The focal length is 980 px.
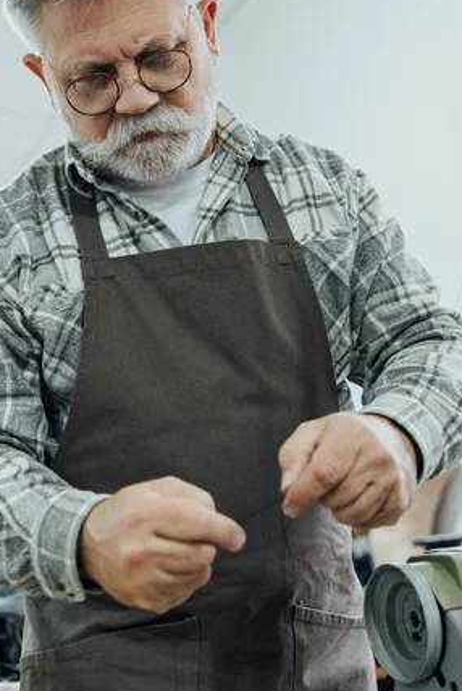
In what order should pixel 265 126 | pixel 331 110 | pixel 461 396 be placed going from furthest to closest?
pixel 265 126
pixel 331 110
pixel 461 396

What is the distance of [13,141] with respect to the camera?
18.3 feet

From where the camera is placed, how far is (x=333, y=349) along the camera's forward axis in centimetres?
121

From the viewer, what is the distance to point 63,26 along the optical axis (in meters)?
1.19

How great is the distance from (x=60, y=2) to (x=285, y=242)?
40cm

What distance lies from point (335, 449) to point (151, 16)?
0.60 m

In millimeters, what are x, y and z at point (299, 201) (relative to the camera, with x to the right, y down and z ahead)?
(89, -187, 1266)

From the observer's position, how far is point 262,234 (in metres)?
1.25

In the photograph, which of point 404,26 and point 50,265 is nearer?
point 50,265

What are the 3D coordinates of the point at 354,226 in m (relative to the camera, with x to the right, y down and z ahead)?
(0.16, -0.15, 1.25)

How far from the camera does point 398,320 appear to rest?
119 centimetres

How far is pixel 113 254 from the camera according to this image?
1.21 m

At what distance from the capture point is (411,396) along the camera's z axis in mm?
1034

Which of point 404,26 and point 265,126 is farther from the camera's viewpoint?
point 265,126

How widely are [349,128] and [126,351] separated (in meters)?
2.27

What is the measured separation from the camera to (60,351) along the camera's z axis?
114cm

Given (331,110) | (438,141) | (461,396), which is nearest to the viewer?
(461,396)

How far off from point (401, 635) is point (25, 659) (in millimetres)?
469

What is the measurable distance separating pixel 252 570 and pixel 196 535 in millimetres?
342

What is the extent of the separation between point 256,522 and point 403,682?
24cm

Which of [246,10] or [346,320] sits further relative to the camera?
[246,10]

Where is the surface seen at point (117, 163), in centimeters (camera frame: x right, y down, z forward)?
(-14, -23, 123)

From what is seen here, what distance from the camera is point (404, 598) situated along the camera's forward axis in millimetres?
961
